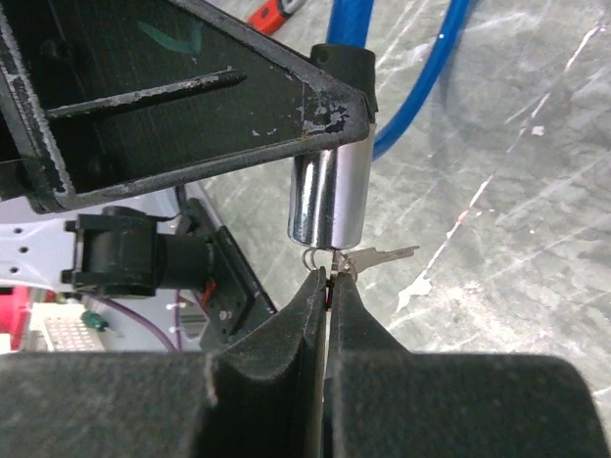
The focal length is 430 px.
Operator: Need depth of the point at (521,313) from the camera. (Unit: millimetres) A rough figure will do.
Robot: 236mm.
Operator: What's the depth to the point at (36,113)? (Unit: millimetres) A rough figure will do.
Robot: 107mm.
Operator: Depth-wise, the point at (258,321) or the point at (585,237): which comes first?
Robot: The point at (585,237).
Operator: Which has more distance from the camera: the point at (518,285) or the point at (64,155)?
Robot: The point at (518,285).
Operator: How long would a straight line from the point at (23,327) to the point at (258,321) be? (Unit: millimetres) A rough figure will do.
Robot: 1155mm.
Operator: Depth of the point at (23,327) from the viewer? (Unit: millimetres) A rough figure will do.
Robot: 1291mm.
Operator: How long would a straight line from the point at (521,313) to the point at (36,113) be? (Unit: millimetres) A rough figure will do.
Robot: 242mm.
